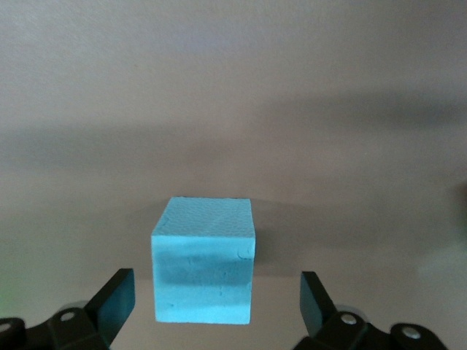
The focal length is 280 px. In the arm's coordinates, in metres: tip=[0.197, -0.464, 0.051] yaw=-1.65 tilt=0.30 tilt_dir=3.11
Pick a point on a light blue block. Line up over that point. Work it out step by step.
Light blue block: at (204, 259)
Going straight down, the gripper lands at: (218, 284)
Gap right in the image: about -0.006 m
Gap up in the image: about 0.019 m
Image right, in the arm's axes = (cos(yaw), sin(yaw)) = (cos(-1.65), sin(-1.65)) = (-0.079, -0.997)
Image up, in the arm's axes = (-sin(yaw), cos(yaw)) = (0.997, -0.079)
Move = gap right * image right + gap up * image up = -0.006 * (-0.079, -0.997) + 0.019 * (0.997, -0.079) = (0.019, 0.004) m
Goal = tip + move = (0.197, -0.464) + (0.019, 0.004) = (0.216, -0.460) m
Distance to move = sqrt(0.019^2 + 0.004^2) = 0.019 m
Already lined up (within 0.02 m)? 0.019 < 0.02, so yes
